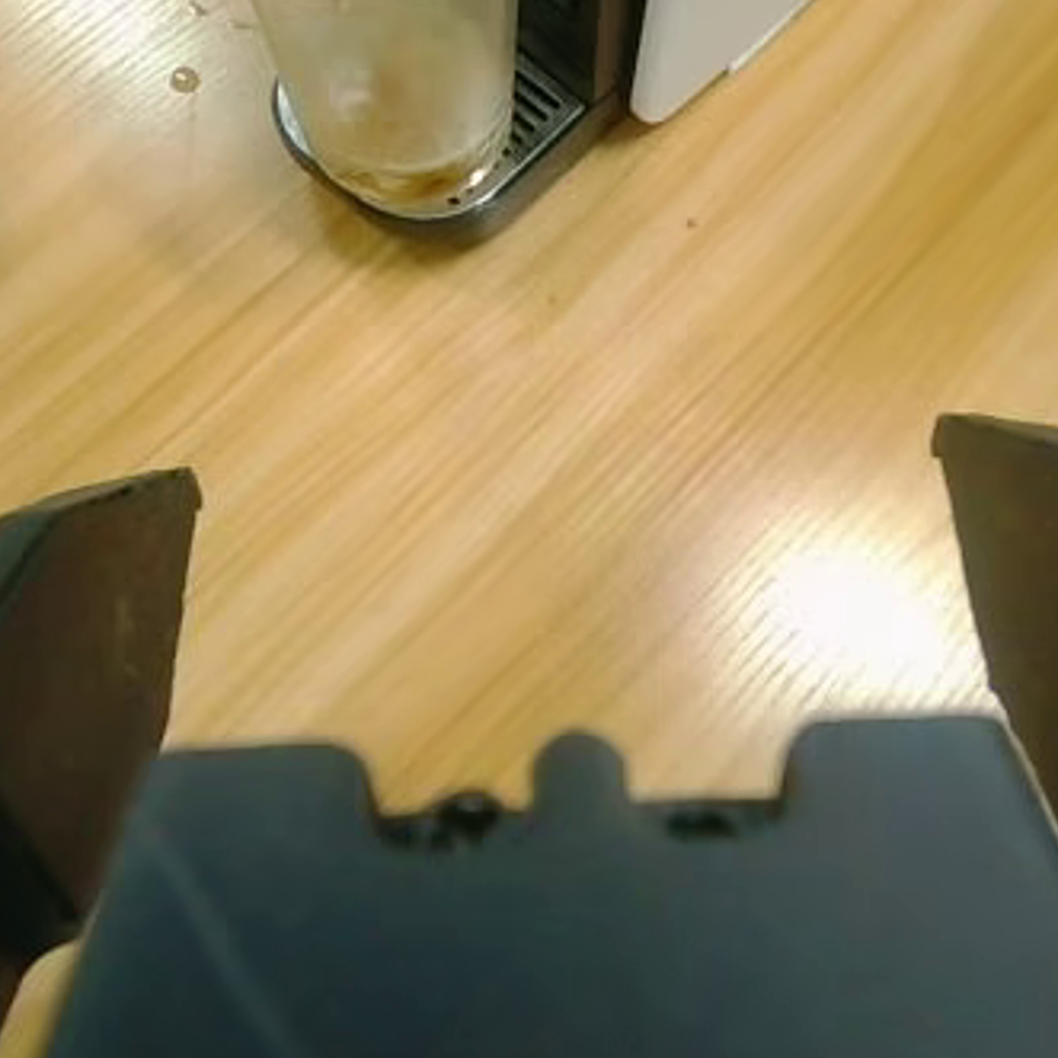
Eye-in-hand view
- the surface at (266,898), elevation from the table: 22 centimetres
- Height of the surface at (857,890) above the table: 22 centimetres
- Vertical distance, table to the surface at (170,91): 0 centimetres
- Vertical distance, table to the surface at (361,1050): 23 centimetres
